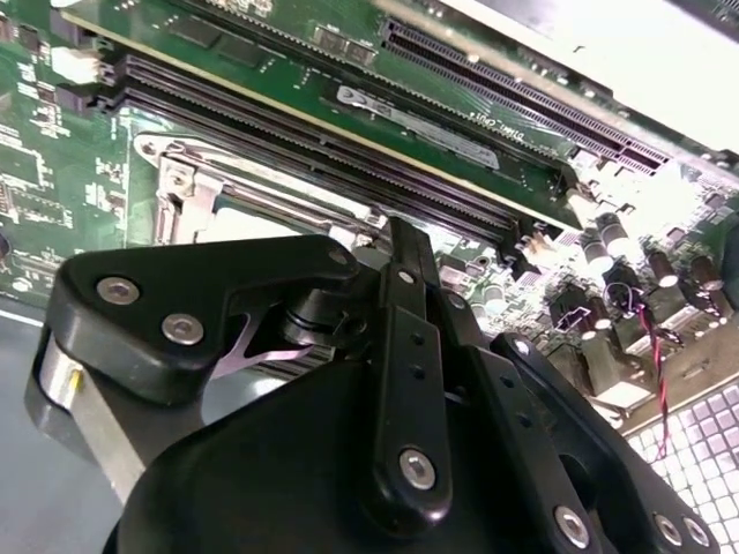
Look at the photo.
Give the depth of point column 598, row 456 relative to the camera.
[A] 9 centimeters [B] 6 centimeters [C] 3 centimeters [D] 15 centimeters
[A] 9 centimeters
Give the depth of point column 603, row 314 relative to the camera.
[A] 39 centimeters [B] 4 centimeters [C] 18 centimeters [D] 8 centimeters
[C] 18 centimeters
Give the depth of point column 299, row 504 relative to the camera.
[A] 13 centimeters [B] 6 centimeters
[B] 6 centimeters
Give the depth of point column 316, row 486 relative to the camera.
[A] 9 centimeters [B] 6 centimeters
[B] 6 centimeters
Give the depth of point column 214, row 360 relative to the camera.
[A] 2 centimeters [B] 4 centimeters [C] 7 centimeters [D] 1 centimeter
[C] 7 centimeters
